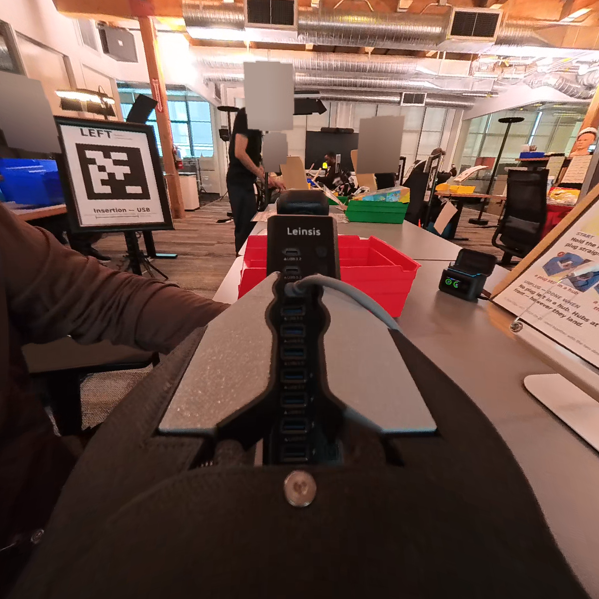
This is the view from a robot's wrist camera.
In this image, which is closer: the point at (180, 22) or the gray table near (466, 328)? The gray table near (466, 328)
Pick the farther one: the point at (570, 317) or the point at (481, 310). The point at (481, 310)
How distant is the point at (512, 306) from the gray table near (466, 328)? Roughly 158 millimetres
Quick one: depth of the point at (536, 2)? Roughly 4057 millimetres
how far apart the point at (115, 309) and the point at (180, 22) Roughly 5625 millimetres
